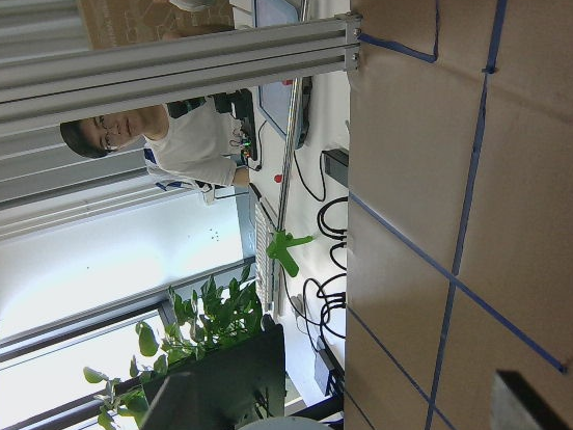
How much distance separates the camera from the spot at (317, 367)? No need to be exact. Answer: 132 centimetres
depth of the spot at (342, 343)
No need to be exact. Answer: 110 centimetres
The spot at (492, 370) is further than the spot at (506, 222) by how much? No need to be exact. Answer: 8 centimetres
Tell me the distance between the camera and the spot at (104, 98). No need to be exact. Answer: 50 centimetres
Need the farther of the spot at (449, 267) and the spot at (513, 311) from the camera. Answer: the spot at (449, 267)
